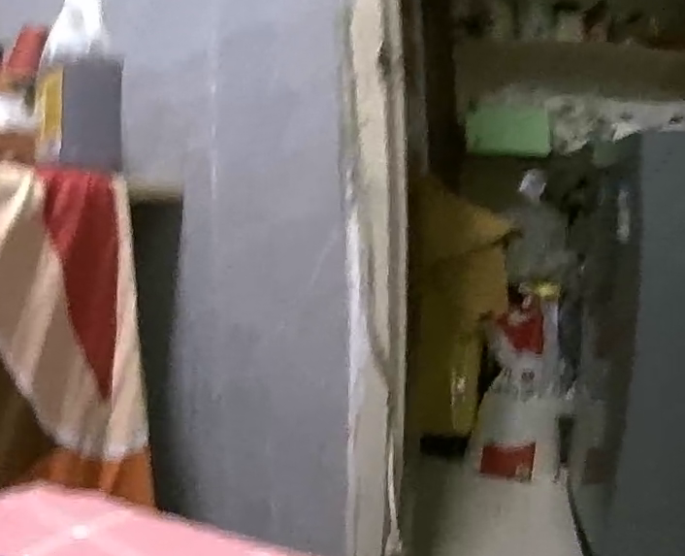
depth at point <291, 122>	66 centimetres
depth at point <535, 265>	159 centimetres
depth at point <102, 309>	55 centimetres
depth at point <147, 206>	72 centimetres
depth at point <679, 49>	158 centimetres
